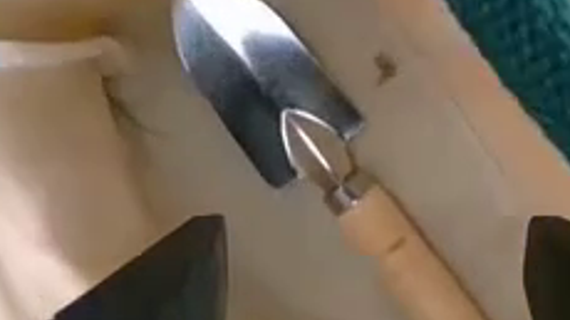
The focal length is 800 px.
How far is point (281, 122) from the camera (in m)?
0.23
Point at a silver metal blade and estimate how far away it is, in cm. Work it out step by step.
Position in the image: (246, 60)
Edges: (208, 98), (294, 36)
Span in pixels = √((294 - 208)² + (98 - 36)²) = 106 px
True span ≈ 3.0 cm
Distance from the camera = focal length × true span / span in pixels = 800 × 3.0 / 106 = 22.6 cm
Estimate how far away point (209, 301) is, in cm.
9.2
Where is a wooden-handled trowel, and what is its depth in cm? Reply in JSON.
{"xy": [291, 117], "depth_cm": 22.8}
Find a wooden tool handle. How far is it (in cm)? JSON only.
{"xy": [380, 231], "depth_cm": 22.9}
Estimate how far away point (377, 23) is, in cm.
23.4
